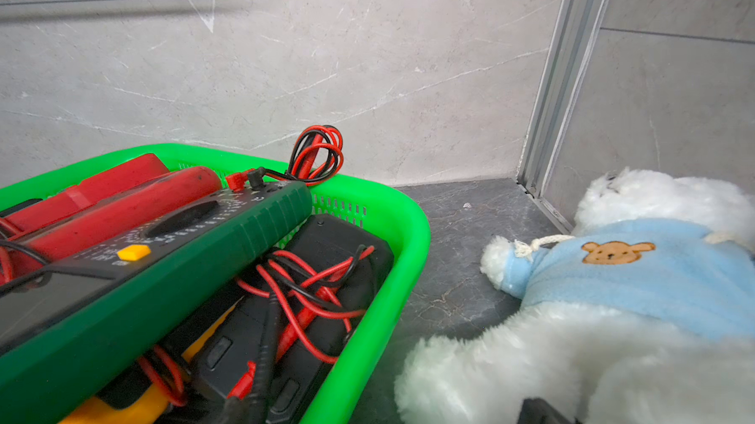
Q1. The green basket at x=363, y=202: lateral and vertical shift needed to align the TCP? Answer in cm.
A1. 2.4 centimetres to the left, then 1.3 centimetres up

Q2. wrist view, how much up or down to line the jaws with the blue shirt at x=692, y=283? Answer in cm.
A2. 0.3 centimetres up

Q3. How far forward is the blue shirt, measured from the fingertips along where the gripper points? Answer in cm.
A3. About 6.9 centimetres

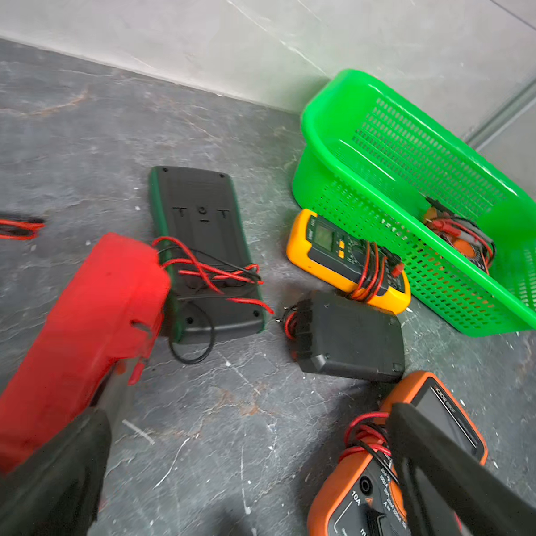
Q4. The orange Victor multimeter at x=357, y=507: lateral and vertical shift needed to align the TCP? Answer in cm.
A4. 7.4 centimetres to the right, then 14.6 centimetres down

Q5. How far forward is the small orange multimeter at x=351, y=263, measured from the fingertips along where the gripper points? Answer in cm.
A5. About 21.2 centimetres

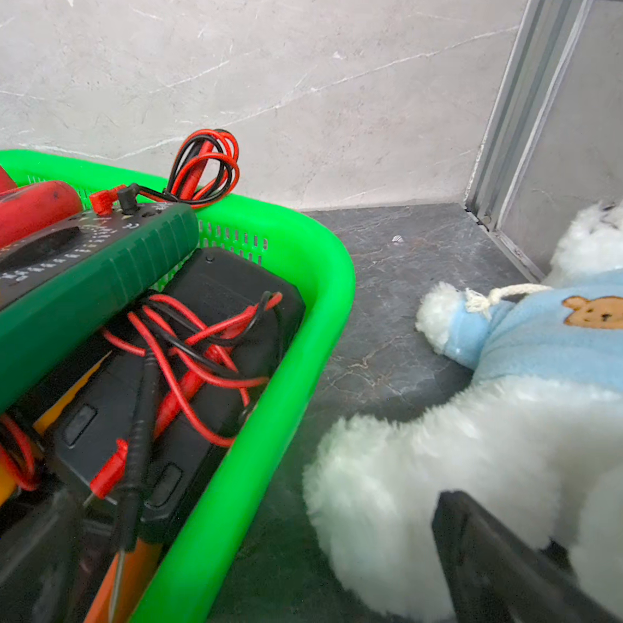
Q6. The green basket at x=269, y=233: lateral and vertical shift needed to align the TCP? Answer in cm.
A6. 0.1 centimetres to the left, then 1.7 centimetres up

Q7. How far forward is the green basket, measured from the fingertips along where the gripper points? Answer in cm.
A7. About 16.3 centimetres

